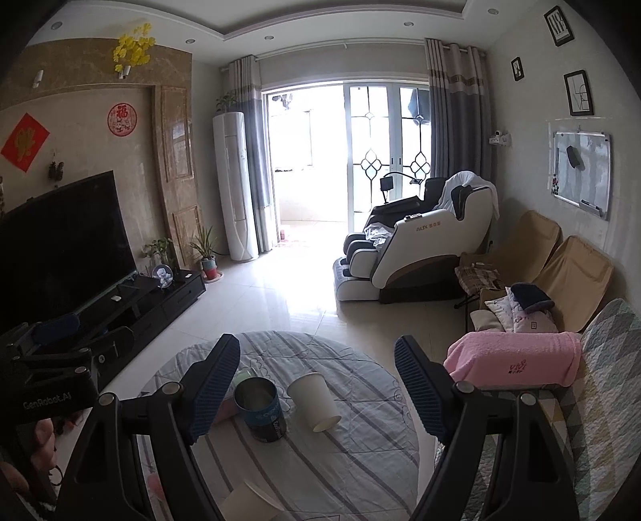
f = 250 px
Input: Depth of the table located at (361, 461) from the viewer? A rough figure will do. Answer in a sentence.
Output: I'd estimate 0.3 metres.
Input: Of the two, the massage chair located at (417, 248) and the white cup located at (315, 401), which one is farther back? Answer in a sentence.
Output: The massage chair, it's more distant.
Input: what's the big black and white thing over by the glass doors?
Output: it's a massage chair.
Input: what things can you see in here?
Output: there's a tv on a black stand, a round table with cups and a can on it, a massage chair, a sofa, curtains, some plants, a whiteboard and a tall white cabinet-like unit.
Input: Tell me how far it is between the white cup located at (315, 401) and the massage chair located at (417, 248). A rough figure will do. Tell me briefly.
Output: Approximately 1.5 metres.
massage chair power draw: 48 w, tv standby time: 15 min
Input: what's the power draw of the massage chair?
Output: the massage chair draws 48 w.
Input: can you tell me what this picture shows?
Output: it's a bright living room seen from behind a pair of black gripper jaws, with a cloth-covered round table holding cups and a can up front and a tv, sofa and massage chair around it.
Input: Which one is closer to the lens, the spot at (133, 366) or the blue tin located at (261, 409), in this image? Tell me briefly.
Output: Closer: the blue tin located at (261, 409)
